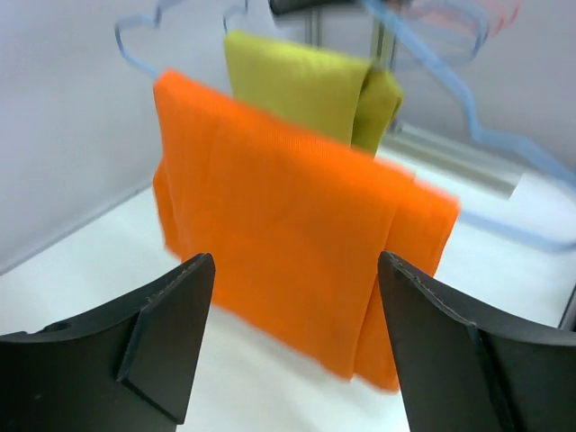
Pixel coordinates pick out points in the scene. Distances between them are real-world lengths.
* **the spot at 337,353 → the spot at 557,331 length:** 11 inches
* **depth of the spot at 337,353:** 12 inches
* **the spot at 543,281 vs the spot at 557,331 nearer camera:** the spot at 557,331
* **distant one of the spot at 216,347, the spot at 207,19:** the spot at 207,19
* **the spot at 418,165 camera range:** 29 inches
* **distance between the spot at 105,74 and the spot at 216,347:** 19 inches
